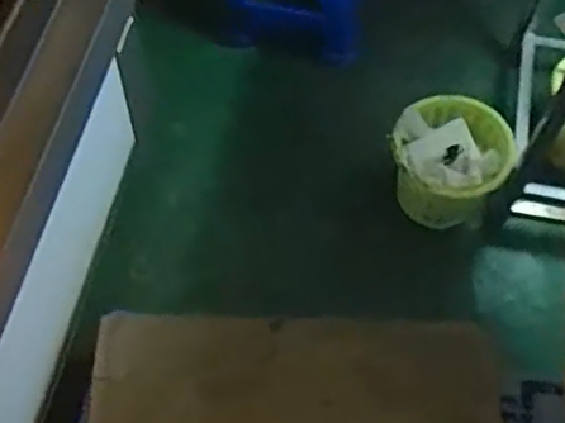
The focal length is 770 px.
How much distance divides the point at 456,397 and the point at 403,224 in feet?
1.373

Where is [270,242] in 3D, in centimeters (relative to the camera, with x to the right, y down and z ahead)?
(-2.8, 7.1, 177.3)

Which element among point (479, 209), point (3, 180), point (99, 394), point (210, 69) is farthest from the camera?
point (210, 69)

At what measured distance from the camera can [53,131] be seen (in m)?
1.046

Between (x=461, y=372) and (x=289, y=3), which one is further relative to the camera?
(x=289, y=3)

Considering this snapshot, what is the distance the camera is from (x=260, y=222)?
69.71 inches

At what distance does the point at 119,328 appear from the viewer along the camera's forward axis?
4.849 feet

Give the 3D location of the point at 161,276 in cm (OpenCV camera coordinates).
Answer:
(-27.2, 14.7, 171.9)

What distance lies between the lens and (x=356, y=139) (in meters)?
2.233

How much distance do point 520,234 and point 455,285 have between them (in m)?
0.190

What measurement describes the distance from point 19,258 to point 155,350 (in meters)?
0.495

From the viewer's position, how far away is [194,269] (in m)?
1.732

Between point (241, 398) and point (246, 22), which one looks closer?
point (241, 398)

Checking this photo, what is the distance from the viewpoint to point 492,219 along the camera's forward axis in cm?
170.9

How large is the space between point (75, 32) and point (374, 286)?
1.001 m

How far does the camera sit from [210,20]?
6.115ft

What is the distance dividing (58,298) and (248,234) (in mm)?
480

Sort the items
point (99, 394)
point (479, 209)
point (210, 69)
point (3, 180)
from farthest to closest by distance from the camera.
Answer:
1. point (210, 69)
2. point (479, 209)
3. point (99, 394)
4. point (3, 180)

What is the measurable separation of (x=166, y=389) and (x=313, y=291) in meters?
0.484

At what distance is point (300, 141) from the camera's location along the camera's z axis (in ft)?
7.365

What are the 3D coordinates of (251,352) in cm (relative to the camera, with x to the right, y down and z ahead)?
(-6.0, 26.9, 147.2)

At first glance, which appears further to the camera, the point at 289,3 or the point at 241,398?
the point at 289,3

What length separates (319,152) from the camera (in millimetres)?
2265
